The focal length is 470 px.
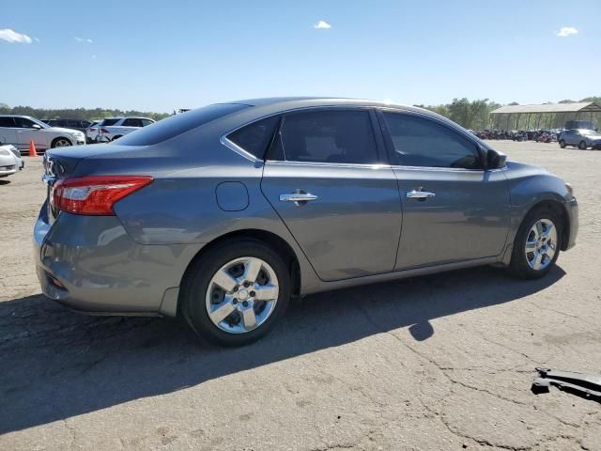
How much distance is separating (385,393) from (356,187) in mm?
1455

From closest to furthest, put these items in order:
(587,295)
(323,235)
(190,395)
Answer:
1. (190,395)
2. (323,235)
3. (587,295)

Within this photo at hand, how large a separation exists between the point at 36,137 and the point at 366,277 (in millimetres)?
21461

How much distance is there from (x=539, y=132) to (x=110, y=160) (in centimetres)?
6363

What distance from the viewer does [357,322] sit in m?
3.65

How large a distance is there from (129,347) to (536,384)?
2.59 metres

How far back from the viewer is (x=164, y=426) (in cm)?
240

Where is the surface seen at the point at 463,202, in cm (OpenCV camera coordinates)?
(138, -19, 400)

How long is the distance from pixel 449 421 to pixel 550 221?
296 centimetres

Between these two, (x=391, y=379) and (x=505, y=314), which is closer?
(x=391, y=379)

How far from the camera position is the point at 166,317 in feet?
9.89

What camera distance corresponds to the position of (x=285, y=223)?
3176 mm

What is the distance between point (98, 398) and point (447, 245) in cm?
284

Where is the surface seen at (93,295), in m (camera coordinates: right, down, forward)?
(-1.23, 0.41, 2.81)

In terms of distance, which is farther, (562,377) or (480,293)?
(480,293)

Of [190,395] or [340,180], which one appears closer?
[190,395]

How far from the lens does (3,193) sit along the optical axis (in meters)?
9.63

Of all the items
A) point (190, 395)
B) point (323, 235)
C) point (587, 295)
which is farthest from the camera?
point (587, 295)

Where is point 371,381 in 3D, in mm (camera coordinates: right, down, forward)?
(426, 933, 2844)

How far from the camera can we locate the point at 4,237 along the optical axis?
19.8ft

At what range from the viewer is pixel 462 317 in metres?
3.77

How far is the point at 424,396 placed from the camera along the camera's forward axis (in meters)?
2.69

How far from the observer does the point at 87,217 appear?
2.75 meters
